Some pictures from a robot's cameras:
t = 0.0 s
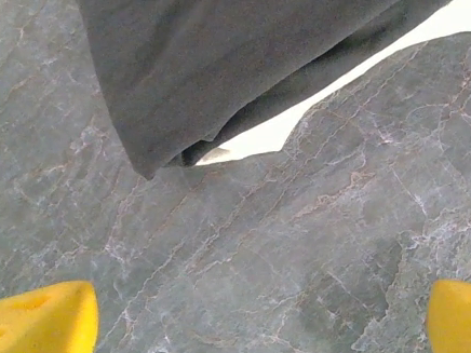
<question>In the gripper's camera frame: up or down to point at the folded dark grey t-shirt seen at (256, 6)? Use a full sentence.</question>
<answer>The gripper, to aim squarely at the folded dark grey t-shirt seen at (256, 6), must move in the image up.</answer>
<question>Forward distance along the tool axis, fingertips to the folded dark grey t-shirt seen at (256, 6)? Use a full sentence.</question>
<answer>To be level with the folded dark grey t-shirt seen at (256, 6), the gripper must still advance 0.175 m.</answer>
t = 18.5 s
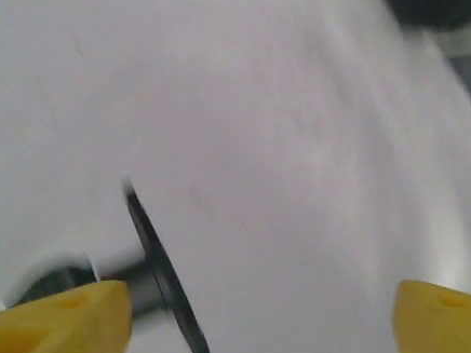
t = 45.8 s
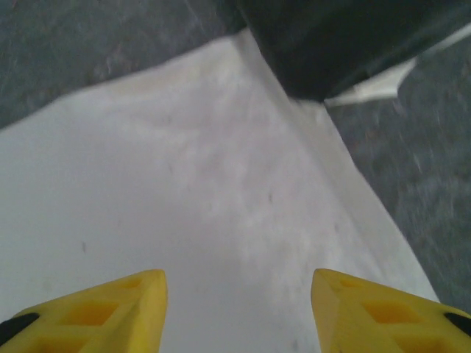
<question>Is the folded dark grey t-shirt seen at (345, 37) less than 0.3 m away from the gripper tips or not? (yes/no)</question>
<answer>yes</answer>
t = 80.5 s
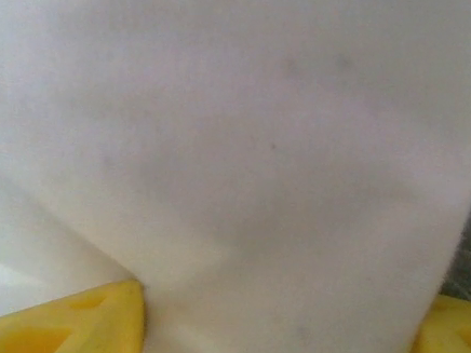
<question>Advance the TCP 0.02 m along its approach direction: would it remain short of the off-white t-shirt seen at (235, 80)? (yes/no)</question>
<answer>no</answer>
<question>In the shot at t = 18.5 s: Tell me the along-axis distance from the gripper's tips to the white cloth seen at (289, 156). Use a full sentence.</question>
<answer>The along-axis distance from the fingertips to the white cloth seen at (289, 156) works out to 0.148 m.</answer>
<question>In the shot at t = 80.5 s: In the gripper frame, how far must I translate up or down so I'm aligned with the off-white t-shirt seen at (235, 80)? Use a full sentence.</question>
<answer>In the eye-in-hand camera, the up/down gap between the gripper's aim and the off-white t-shirt seen at (235, 80) is 0.048 m up.</answer>
